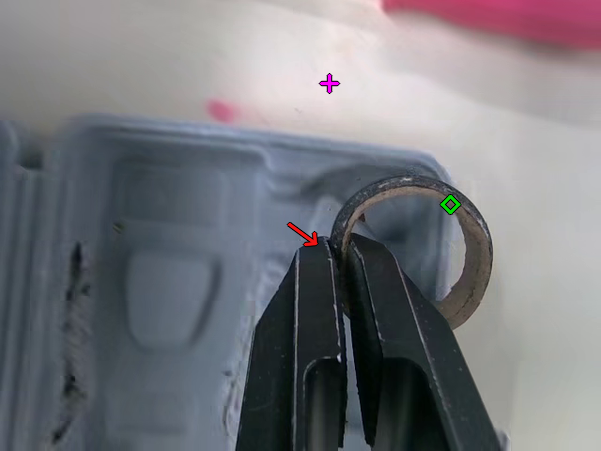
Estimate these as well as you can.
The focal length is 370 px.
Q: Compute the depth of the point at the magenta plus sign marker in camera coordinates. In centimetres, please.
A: 13.1 cm.
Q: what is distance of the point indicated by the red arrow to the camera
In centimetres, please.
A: 9.2 cm.
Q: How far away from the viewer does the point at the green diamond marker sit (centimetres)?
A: 9.4 cm.
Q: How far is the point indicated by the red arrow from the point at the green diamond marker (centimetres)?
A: 3.6 cm.
